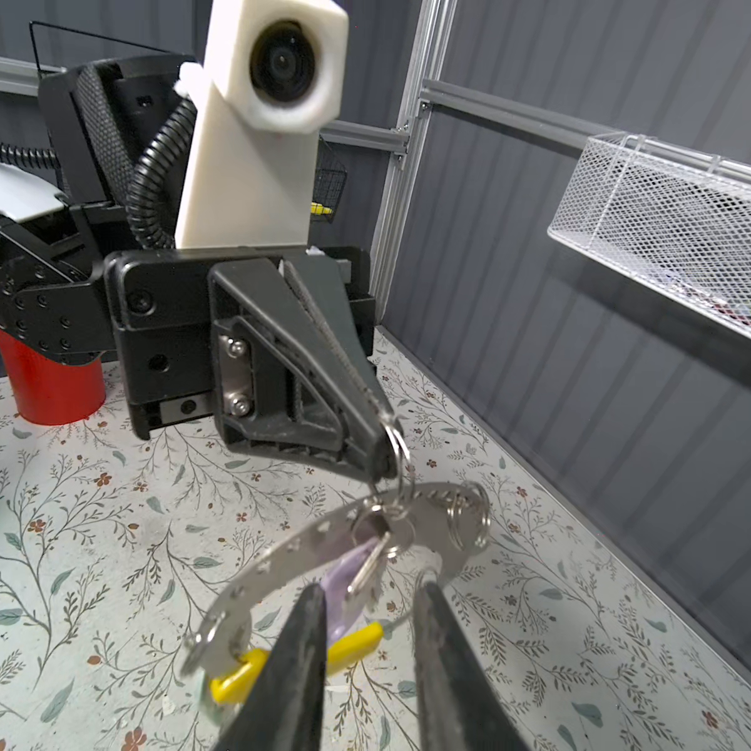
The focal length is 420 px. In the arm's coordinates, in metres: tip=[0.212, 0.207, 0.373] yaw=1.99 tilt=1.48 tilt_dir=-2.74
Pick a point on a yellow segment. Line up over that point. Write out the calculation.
Yellow segment: pixel (355, 645)
Spot straight below the gripper: below the image
Gap right in the image ≈ 0.008 m
Gap up in the image ≈ 0.018 m
Image right, in the arm's axes = (cos(yaw), sin(yaw)) = (cos(1.99), sin(1.99)) = (-0.407, 0.913)
Image up, in the arm's axes = (-sin(yaw), cos(yaw)) = (-0.913, -0.407)
Move = gap right · image right + gap up · image up = 0.008 · (-0.407, 0.913) + 0.018 · (-0.913, -0.407) = (-0.020, 0.000) m
Goal = tip + move = (0.212, 0.207) + (-0.020, 0.000) = (0.192, 0.207) m
Distance to move = √((-0.020)² + 0.000²) = 0.02000 m
Lined up before moving (within 0.02 m)? 0.02000 ≥ 0.02, so no
